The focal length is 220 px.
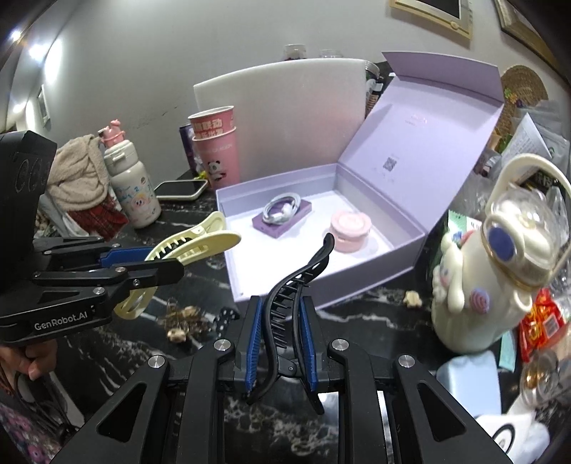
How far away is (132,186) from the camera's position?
334 millimetres

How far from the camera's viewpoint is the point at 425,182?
223mm

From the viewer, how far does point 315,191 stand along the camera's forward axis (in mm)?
397

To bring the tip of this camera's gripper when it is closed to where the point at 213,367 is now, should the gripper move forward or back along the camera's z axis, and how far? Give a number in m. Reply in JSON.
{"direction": "back", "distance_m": 0.065}

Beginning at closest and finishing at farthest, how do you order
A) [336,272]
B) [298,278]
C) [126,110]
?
[298,278]
[336,272]
[126,110]

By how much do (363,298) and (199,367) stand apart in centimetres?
21.1

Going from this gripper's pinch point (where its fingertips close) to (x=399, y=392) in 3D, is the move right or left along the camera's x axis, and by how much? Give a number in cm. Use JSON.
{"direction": "right", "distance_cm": 3.8}

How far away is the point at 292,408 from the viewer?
156mm

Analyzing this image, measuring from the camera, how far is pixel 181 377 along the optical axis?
0.202ft

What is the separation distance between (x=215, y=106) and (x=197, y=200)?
0.677 ft

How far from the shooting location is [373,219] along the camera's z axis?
1.038 ft

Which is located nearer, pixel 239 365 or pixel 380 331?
pixel 239 365

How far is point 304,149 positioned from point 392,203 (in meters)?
0.200

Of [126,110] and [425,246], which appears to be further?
[126,110]

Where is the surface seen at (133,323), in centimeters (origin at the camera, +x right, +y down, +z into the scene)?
(-19.8, 10.7, 23.1)

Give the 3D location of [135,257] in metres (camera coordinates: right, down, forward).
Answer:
(-0.113, 0.011, 0.143)

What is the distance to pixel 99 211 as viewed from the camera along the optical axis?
0.710 m

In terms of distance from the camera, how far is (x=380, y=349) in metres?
0.187

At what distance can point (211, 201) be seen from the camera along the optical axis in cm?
43.4

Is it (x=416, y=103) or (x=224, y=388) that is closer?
(x=224, y=388)

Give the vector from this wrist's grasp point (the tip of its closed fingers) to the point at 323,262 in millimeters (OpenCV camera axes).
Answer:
(25, -25, 6)

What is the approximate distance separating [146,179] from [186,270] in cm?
22.0

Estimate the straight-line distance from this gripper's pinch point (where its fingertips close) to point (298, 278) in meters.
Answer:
0.019

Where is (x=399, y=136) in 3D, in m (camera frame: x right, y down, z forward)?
(0.175, -0.159, 0.264)

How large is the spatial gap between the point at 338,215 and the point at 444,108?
0.232 m

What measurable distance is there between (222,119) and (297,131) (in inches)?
5.34

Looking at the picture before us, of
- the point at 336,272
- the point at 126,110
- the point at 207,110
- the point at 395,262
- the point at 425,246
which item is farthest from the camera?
the point at 126,110
